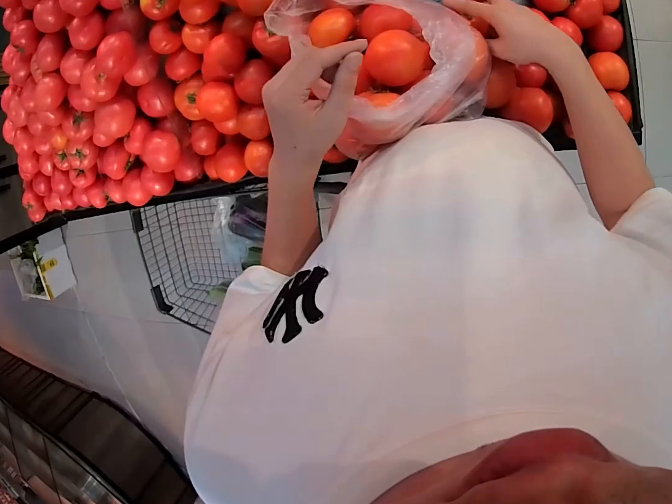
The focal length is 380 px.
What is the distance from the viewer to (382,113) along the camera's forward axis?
0.34m

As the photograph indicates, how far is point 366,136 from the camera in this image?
38.2cm

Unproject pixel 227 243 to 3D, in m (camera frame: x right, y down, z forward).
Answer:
(-0.388, -0.025, 1.312)

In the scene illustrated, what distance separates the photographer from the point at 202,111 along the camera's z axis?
0.50m

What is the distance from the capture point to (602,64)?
1.319 feet

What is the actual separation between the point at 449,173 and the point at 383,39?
0.560 feet

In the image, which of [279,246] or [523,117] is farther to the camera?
[523,117]

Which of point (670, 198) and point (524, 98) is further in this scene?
point (524, 98)

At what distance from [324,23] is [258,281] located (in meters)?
0.31

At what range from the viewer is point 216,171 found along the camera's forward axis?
61.4 centimetres

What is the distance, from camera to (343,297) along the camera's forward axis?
0.25 m

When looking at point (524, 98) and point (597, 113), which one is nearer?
point (597, 113)

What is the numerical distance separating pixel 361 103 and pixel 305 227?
0.13 metres

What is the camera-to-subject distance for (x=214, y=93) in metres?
0.50

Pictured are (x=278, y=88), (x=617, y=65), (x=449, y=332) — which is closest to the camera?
(x=449, y=332)

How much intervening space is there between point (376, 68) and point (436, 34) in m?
0.08

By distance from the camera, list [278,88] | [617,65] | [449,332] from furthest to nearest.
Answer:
[617,65] → [278,88] → [449,332]

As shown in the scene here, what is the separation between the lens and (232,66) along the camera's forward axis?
46.4 centimetres

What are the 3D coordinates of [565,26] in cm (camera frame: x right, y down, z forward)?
(31.1, -31.3, 38.5)

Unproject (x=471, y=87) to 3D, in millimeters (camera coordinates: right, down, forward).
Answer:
(153, -190, 389)

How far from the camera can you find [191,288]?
4.342 ft

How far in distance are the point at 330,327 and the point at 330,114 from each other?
0.17 meters

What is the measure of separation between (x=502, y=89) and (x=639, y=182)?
8.20 inches
